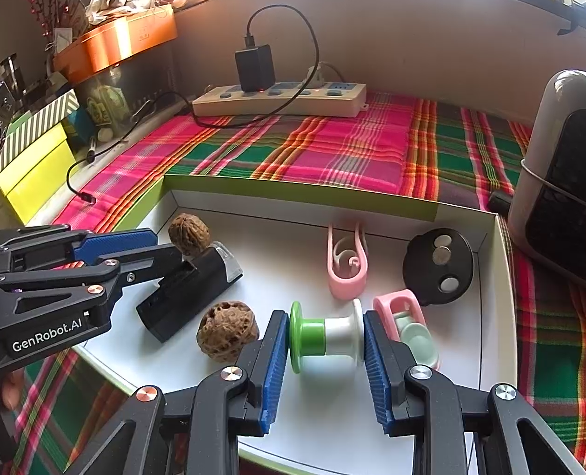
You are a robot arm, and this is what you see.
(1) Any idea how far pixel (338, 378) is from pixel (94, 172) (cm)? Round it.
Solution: 44 cm.
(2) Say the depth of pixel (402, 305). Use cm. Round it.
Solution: 13 cm.
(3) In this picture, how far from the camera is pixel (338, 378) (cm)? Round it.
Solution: 12 cm.
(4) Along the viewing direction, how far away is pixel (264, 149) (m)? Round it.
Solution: 0.29 m.
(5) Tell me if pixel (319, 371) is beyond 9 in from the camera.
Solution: No.
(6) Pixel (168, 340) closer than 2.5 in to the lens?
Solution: No.
